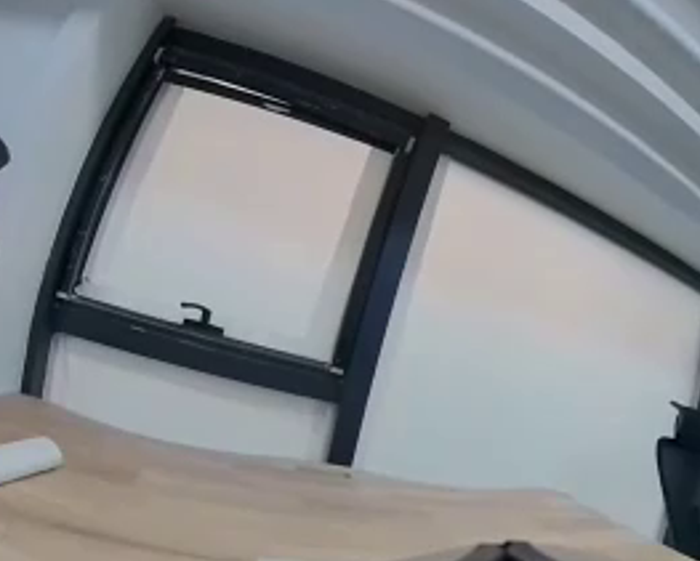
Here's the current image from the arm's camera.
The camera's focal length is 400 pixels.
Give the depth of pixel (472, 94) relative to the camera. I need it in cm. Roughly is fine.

107 cm

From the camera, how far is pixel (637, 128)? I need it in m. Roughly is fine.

1.05 m

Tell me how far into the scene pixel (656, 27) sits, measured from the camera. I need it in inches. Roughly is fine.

30 in

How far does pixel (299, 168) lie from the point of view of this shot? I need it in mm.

1217 mm

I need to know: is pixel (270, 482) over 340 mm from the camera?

yes

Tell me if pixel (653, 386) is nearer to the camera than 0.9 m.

no

